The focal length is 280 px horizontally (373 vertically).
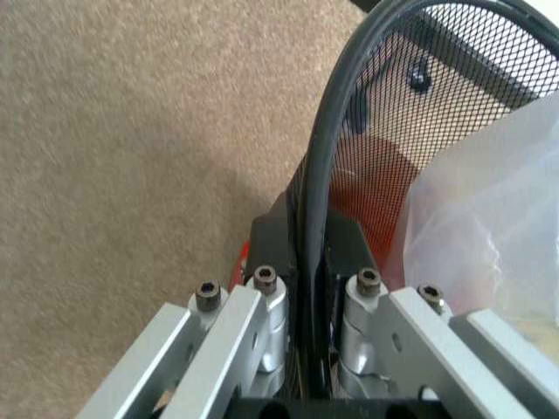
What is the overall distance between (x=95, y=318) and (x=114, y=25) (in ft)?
0.81

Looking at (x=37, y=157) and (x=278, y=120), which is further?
(x=278, y=120)

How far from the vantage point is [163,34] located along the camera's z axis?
0.34 m

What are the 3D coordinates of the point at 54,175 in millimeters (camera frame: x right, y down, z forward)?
(-234, -28, 295)

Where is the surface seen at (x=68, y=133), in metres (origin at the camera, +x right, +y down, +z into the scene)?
(-0.223, -0.063, 0.300)

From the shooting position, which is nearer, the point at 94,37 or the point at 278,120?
the point at 94,37

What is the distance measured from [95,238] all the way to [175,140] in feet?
0.39

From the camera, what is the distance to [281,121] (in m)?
0.40

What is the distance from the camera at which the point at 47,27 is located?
29.3 cm

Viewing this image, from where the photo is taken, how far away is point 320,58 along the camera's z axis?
0.43 meters

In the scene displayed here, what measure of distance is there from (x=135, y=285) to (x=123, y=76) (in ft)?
0.59

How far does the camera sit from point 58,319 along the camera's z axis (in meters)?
0.30

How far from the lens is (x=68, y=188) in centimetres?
30.0

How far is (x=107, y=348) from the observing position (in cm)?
31.5

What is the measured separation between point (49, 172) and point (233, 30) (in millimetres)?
247

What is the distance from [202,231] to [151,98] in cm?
13.3

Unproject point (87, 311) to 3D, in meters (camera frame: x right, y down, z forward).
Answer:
(-0.207, 0.081, 0.308)

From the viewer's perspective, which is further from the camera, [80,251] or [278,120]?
[278,120]

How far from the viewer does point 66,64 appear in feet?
0.98

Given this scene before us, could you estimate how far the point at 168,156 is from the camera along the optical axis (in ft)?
1.12

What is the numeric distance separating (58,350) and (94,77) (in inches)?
8.75
